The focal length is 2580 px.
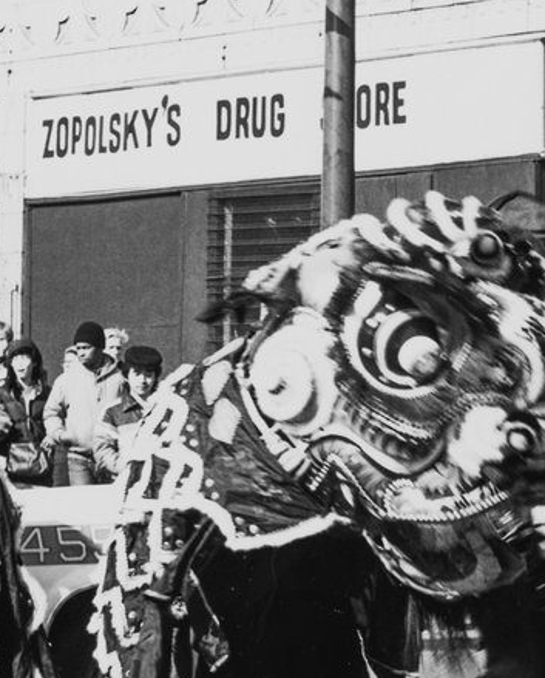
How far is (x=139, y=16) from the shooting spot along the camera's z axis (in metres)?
20.8

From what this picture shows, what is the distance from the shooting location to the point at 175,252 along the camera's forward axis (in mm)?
20587

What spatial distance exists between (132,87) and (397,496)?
584 inches

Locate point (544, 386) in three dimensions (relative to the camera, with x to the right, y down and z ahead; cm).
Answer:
(66, 12, 629)

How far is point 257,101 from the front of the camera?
19863 mm

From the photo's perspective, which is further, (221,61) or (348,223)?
(221,61)

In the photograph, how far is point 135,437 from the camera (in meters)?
6.86

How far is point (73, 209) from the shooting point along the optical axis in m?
21.4

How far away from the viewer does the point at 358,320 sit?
632 cm

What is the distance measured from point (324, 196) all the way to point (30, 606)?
773 cm

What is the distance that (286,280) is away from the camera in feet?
21.2

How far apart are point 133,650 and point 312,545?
0.54 meters

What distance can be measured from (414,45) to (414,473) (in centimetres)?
1279

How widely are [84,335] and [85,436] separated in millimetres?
812

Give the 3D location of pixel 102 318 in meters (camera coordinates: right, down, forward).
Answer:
(-1.39, -0.16, 21.14)

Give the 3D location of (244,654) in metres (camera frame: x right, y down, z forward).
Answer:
(-0.07, 0.81, 6.70)

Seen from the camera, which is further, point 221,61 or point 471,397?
point 221,61

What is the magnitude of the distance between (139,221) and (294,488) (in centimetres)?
1453

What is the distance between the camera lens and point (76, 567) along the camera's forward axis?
939cm

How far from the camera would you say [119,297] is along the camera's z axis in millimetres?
21010
